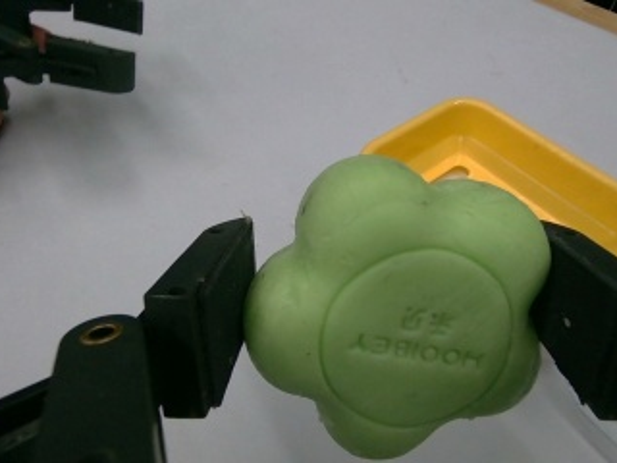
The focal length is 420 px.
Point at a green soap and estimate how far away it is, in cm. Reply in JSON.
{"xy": [388, 330], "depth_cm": 7.5}
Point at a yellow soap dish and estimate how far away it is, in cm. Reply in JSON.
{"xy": [463, 139], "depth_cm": 24.2}
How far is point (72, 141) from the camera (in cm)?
27.1
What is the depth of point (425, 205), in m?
0.073
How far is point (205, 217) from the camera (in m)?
0.230
